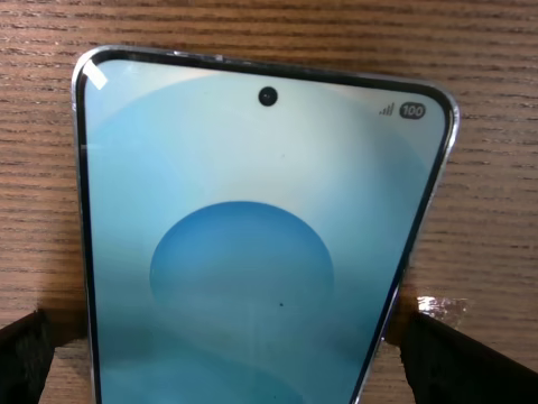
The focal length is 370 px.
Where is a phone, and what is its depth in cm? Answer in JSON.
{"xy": [261, 166], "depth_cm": 7.0}
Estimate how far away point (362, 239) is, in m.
0.077
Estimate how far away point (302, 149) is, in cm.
6.9
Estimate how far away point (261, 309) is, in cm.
8.4
